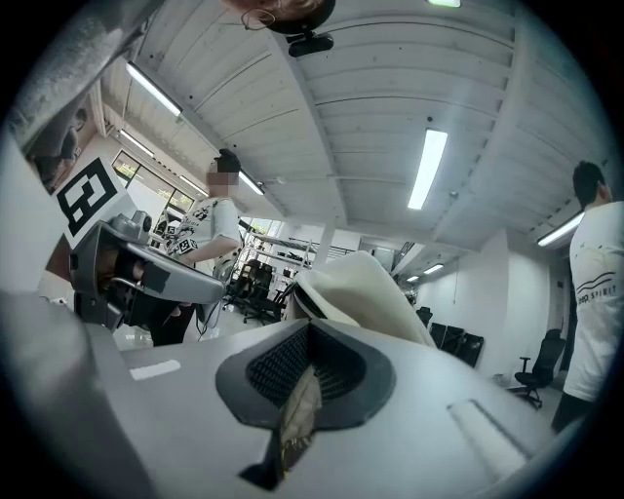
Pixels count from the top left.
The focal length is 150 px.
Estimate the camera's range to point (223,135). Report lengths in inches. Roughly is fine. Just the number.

78

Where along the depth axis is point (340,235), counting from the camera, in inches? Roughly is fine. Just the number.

199

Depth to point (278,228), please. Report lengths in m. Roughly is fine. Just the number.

4.57

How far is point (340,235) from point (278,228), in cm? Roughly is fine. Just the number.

214

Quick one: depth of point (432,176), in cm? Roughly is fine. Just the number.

119

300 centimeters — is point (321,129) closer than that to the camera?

Yes

